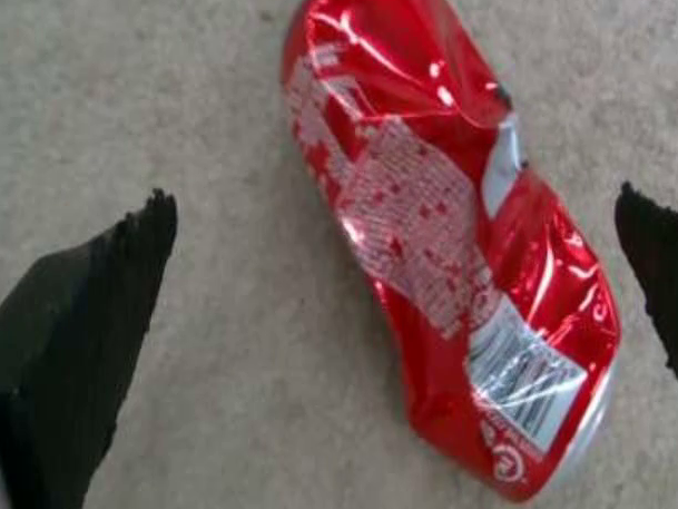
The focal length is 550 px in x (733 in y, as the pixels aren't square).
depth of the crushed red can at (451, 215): 13.4 cm
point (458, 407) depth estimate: 14.4 cm
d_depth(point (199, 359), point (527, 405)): 3.4 cm
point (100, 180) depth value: 17.3 cm
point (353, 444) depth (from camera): 17.7 cm
